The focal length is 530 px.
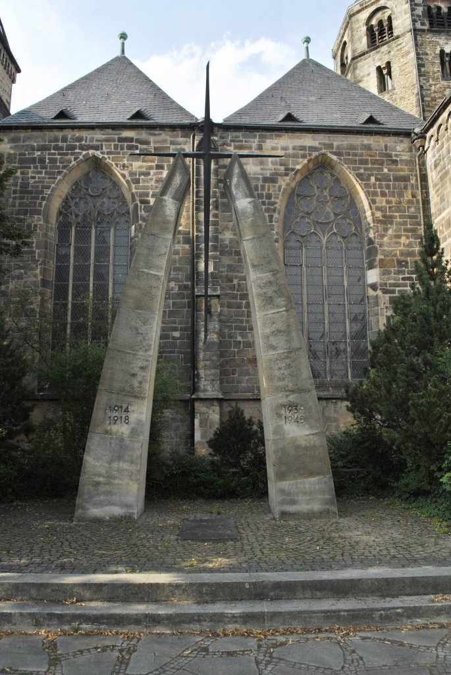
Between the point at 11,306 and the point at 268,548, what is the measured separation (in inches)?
408

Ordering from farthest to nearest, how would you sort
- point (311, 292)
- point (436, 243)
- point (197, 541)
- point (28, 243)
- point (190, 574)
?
point (311, 292) > point (28, 243) > point (436, 243) > point (197, 541) > point (190, 574)

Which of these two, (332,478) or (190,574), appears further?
(332,478)

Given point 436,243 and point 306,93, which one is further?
point 306,93

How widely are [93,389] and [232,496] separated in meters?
3.03

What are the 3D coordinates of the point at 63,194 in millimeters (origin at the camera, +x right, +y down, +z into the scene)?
(-4560, -4013, 14961)

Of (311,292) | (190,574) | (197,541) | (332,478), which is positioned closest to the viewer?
(190,574)

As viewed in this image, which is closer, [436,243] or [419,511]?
[419,511]

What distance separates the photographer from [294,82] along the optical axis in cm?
1844

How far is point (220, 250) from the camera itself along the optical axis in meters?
14.2

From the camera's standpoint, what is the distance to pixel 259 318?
7.64 m

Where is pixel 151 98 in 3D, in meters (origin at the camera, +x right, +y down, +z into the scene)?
(-2.36, -7.56, 16.83)

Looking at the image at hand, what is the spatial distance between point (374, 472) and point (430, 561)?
3.78 metres

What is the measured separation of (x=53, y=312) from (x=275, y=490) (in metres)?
8.81

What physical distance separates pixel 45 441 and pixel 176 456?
238cm

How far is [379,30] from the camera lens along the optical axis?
930 inches

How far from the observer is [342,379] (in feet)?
46.5

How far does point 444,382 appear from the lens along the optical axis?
25.1 ft

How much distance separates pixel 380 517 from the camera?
7105 millimetres

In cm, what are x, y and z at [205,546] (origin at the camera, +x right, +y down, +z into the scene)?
(-22, 223, 568)

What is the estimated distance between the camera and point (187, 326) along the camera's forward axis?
45.3 feet

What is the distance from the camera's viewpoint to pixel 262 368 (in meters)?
7.48

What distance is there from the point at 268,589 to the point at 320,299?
36.5ft
